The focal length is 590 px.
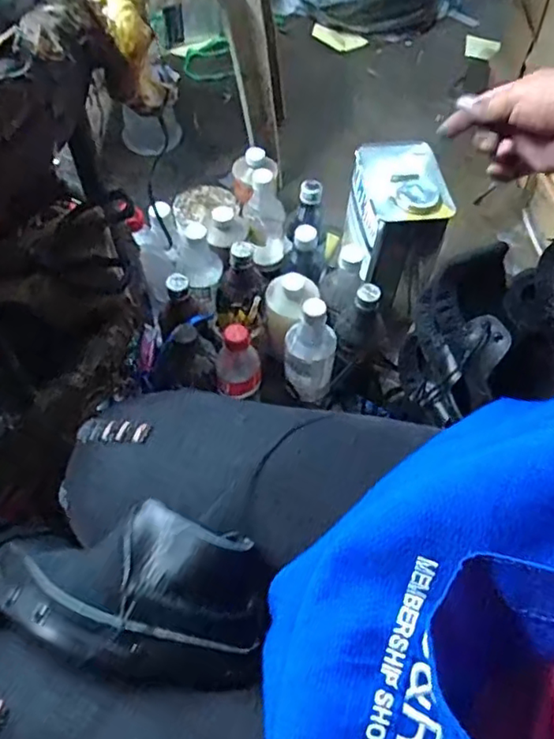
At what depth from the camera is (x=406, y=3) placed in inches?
53.40

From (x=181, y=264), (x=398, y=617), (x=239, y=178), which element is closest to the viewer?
(x=398, y=617)

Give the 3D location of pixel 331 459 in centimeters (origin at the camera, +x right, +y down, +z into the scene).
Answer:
(3.3, 5.4, 35.5)

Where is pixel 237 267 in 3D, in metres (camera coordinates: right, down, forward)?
(-0.052, -0.136, 0.785)

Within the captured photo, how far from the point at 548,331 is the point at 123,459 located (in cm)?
49.0

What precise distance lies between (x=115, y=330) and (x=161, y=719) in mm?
371

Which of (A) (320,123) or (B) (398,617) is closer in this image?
(B) (398,617)

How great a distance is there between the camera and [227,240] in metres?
0.860

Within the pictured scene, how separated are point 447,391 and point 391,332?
345 millimetres

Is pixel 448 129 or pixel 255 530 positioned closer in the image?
pixel 255 530

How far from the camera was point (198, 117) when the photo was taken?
118.3 centimetres

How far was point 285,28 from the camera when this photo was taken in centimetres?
145.4

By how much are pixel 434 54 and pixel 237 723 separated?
1.487m

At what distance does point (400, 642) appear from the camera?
199 mm

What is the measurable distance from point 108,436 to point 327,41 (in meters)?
1.307

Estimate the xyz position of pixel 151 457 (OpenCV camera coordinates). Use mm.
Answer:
(-75, 53, 352)

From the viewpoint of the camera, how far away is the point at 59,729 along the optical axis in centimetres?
27.6

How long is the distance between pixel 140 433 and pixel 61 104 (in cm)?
22.7

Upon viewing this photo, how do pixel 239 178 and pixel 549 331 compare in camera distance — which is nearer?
pixel 549 331

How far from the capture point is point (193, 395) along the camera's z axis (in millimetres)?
392

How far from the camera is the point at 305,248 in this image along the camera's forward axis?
31.85 inches

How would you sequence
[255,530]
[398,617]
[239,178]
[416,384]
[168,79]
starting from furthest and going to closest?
[239,178] → [416,384] → [168,79] → [255,530] → [398,617]

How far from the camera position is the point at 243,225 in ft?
2.927
